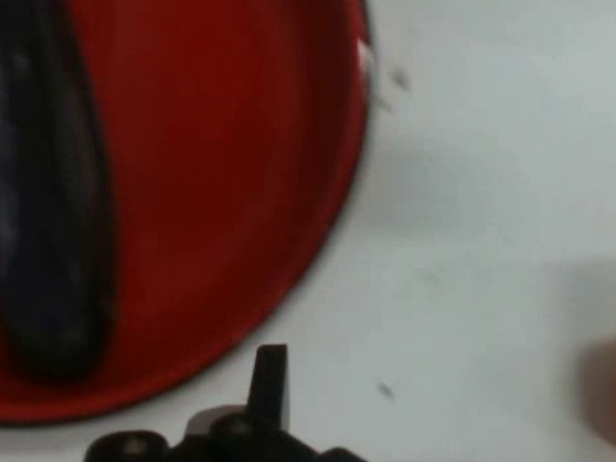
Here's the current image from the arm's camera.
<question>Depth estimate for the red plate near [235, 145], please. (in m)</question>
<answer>0.307m</answer>
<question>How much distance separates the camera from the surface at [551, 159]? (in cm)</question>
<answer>30.3cm</answer>
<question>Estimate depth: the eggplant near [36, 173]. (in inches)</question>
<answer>11.1in</answer>
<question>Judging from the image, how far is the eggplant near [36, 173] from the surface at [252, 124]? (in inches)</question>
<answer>3.1in</answer>
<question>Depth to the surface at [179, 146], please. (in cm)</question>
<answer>30.8cm</answer>
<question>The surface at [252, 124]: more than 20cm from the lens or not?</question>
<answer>yes</answer>
